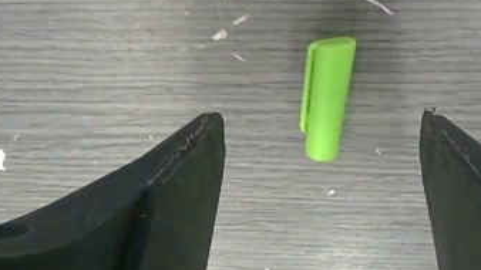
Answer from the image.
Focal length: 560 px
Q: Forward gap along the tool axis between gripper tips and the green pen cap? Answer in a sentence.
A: In the gripper's forward direction, the gap from the tips to the green pen cap measures 2.7 centimeters.
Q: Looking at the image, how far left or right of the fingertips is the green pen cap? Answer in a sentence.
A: Seen from the wrist camera, the green pen cap is offset from the fingertips by 0.4 centimeters to the right.
